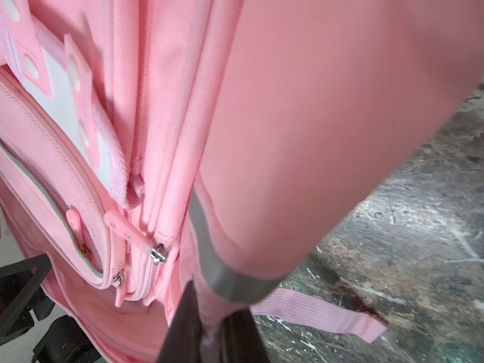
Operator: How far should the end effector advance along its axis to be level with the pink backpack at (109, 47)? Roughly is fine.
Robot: 3 cm.
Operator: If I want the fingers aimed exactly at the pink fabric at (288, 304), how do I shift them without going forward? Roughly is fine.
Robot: 7 cm to the right and 15 cm down.
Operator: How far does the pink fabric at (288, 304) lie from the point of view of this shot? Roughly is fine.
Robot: 24 cm.
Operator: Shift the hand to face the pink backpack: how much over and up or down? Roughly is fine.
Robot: 3 cm to the left and 8 cm up.
